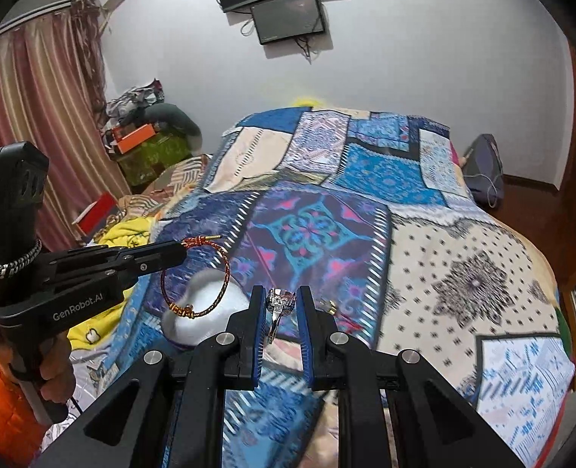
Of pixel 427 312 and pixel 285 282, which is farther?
pixel 285 282

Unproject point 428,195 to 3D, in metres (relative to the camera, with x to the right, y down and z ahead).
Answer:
(0.313, -0.086, 0.451)

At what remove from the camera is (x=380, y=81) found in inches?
42.41

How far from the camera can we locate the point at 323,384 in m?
0.065

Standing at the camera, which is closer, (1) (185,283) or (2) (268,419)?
(2) (268,419)

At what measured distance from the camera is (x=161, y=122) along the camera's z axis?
135.8 cm

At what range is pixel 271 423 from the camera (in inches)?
5.87

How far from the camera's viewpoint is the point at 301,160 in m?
0.611

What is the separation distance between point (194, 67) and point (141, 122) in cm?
54.5

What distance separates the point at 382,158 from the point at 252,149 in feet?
1.242

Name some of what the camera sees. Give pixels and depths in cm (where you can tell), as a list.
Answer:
- quilt (417, 228): 27.4 cm
- white dish (205, 319): 21.4 cm
- bracelet (195, 275)
- ring (280, 306)
- dark wall-mounted flat screen (288, 18)

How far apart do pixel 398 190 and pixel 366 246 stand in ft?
0.936

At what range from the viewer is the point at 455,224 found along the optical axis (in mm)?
283

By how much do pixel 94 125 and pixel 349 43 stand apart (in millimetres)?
1947

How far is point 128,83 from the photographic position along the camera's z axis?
139.9 centimetres

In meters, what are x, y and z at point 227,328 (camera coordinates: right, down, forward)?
(-0.024, 0.038, 0.085)

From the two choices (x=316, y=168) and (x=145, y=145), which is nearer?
(x=316, y=168)

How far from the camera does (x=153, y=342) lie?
0.705ft
